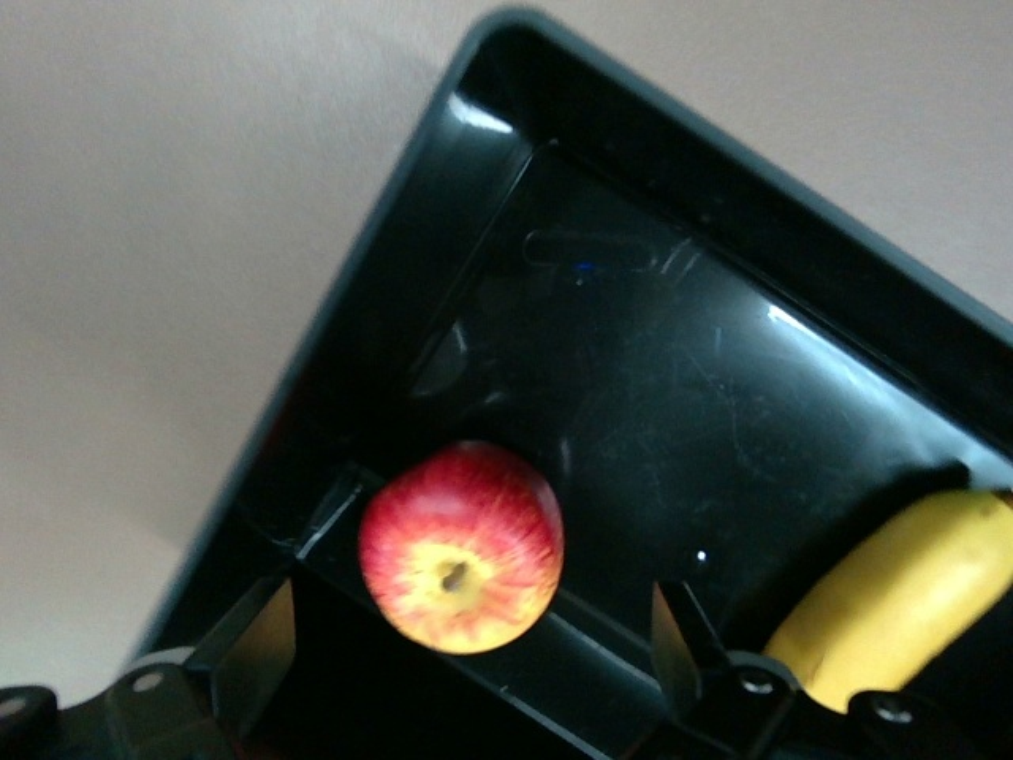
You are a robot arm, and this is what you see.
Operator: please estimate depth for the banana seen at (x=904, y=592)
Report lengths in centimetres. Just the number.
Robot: 21.6
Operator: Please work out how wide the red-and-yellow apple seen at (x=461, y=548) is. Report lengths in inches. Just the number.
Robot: 2.9
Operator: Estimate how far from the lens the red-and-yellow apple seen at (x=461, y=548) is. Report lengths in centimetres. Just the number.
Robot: 20.3
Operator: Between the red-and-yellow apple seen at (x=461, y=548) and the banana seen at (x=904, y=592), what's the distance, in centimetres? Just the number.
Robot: 15.8
